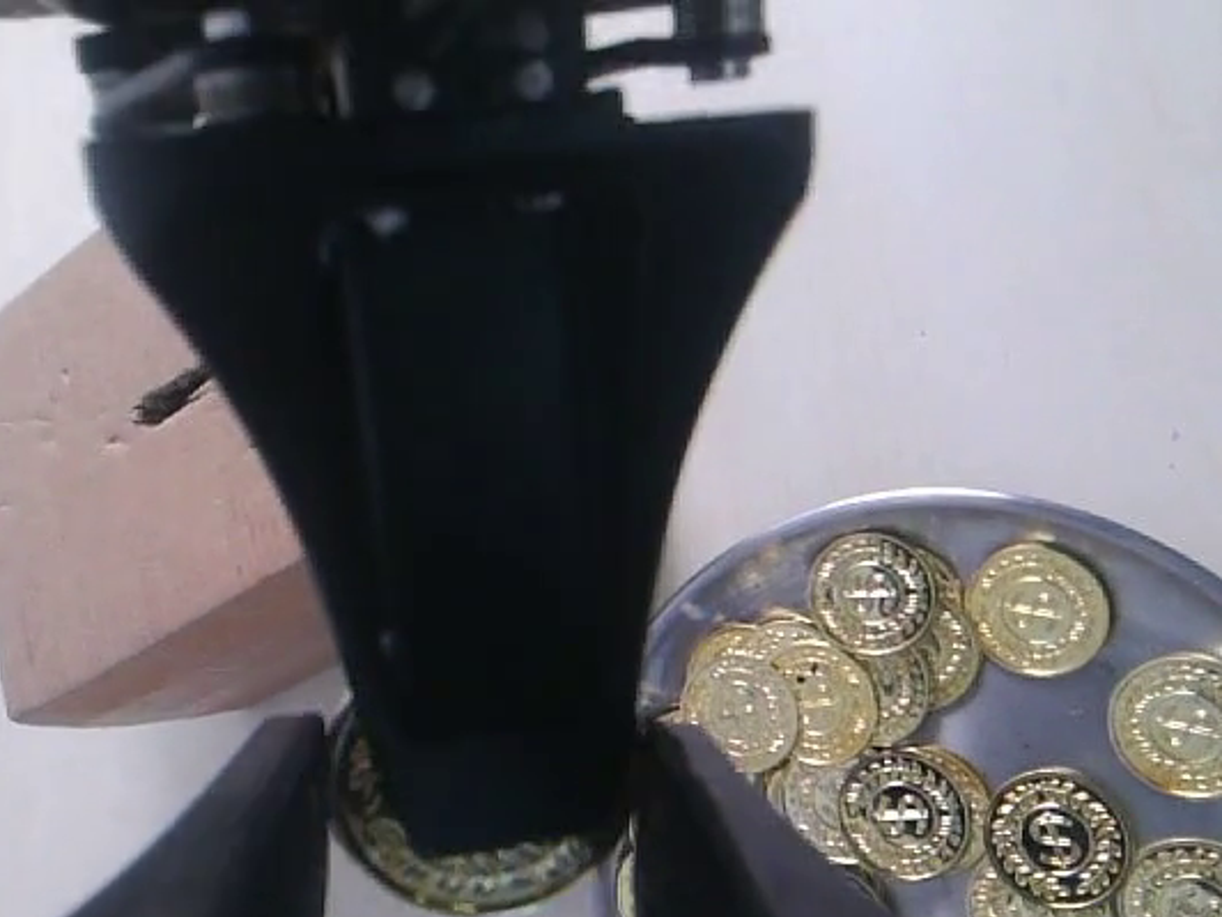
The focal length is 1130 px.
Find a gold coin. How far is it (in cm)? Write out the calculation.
Location: (1034, 603)
Edges: (1038, 545), (1038, 676)
Size in the image = 676 − 545 = 131 px
Physical size ≈ 3.5 cm
Distance from the camera = focal length × physical size ÷ size in the image = 1130 × 3.5 ÷ 131 = 30.2 cm
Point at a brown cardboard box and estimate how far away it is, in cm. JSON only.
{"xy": [148, 587], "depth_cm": 33.0}
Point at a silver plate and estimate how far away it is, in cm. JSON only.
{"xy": [1016, 725], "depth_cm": 30.3}
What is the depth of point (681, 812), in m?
0.098
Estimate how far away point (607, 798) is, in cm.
11.7
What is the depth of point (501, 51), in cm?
8.8
